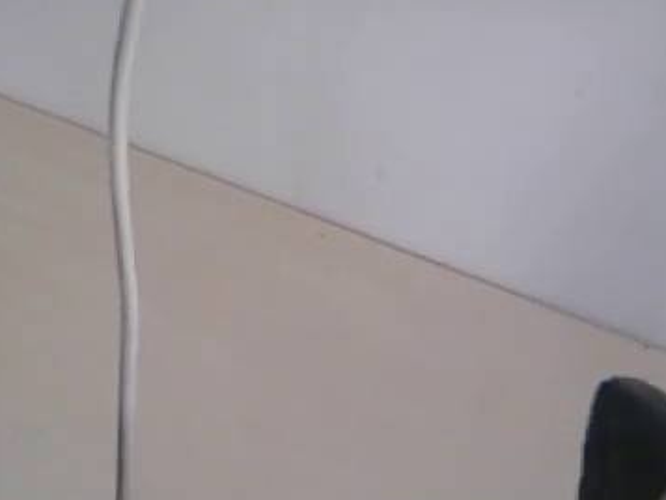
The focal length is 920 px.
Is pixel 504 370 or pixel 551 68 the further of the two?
pixel 504 370

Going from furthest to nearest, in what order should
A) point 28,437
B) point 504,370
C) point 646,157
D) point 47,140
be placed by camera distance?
point 47,140
point 504,370
point 646,157
point 28,437

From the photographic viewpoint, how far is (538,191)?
1.540ft

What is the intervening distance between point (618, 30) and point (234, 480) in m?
0.256

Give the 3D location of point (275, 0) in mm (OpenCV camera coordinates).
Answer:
(-30, -132, 479)

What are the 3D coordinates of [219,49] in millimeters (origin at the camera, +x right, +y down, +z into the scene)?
(-64, -114, 513)

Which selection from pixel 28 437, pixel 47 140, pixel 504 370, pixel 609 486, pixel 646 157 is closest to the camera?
pixel 609 486

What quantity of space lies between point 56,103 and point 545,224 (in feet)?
1.072

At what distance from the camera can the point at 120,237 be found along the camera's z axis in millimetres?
514

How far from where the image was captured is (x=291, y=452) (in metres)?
0.415

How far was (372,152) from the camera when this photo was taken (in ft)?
1.649

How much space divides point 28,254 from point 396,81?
220mm

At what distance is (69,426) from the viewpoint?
41.2 centimetres

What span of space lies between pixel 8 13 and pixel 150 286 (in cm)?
22.5

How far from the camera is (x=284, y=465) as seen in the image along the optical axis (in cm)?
40.9

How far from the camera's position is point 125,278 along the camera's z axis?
48.8 centimetres

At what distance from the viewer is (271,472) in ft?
1.328

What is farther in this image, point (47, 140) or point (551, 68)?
point (47, 140)

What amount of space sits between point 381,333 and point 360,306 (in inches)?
0.80

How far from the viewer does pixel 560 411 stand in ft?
1.472

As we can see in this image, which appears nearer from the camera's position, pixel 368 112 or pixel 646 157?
pixel 646 157

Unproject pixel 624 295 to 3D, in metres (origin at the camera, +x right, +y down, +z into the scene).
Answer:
(0.145, 0.022, 0.480)

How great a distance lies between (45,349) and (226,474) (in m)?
0.114
